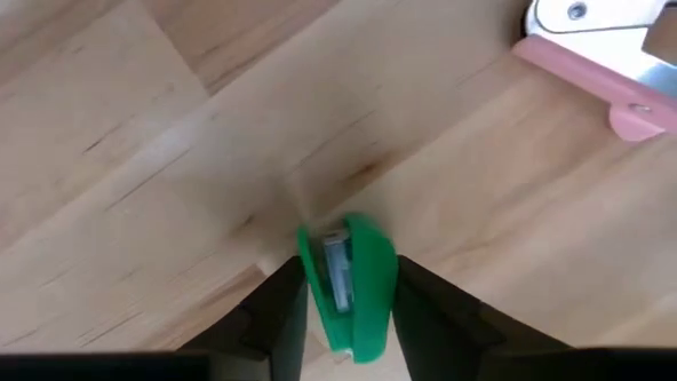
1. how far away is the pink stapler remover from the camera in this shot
89mm from the camera.
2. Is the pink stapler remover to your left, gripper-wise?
no
